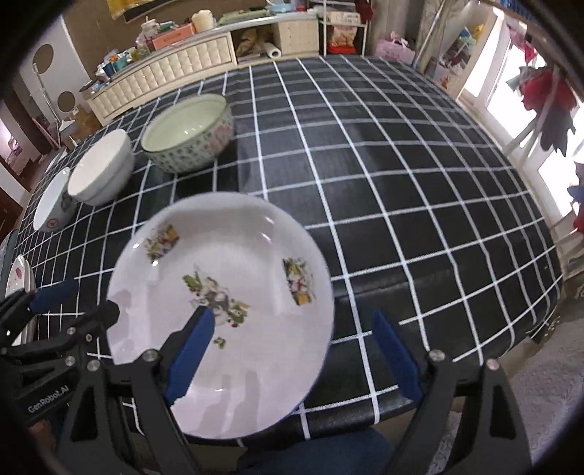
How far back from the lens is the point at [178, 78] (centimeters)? 102.9 centimeters, roughly.
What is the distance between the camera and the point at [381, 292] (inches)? Looks like 6.1 inches.
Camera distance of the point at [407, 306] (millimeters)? 149 millimeters, roughly.
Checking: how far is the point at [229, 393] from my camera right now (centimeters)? That's 12.5 centimeters.
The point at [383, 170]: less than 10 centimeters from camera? No
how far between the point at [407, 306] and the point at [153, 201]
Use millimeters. Estimated: 265 millimeters.
